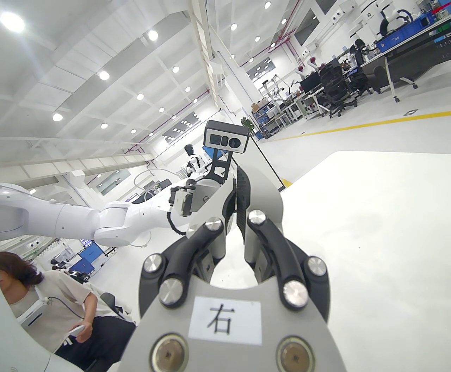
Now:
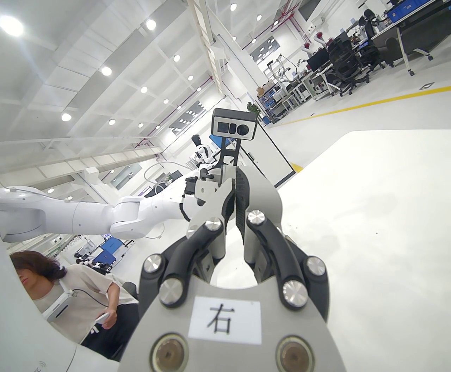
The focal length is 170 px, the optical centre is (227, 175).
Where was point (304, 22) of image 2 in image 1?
[299, 47]
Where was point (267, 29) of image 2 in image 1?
[265, 50]
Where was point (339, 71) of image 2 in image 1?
[330, 94]
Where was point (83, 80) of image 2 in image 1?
[79, 82]
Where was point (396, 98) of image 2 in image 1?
[382, 122]
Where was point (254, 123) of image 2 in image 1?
[246, 137]
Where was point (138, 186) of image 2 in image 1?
[126, 193]
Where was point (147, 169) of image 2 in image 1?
[137, 175]
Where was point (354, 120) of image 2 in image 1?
[342, 141]
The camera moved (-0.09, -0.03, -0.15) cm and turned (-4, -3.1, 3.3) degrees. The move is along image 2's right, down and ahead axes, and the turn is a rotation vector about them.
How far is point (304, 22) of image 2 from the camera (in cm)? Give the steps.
Same point in image 1: (299, 47)
Lens distortion: too large to triangulate
Depth by eye: about 551.9 cm
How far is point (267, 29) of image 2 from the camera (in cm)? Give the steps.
Same point in image 1: (265, 50)
Lens distortion: too large to triangulate
Depth by eye: about 586.6 cm
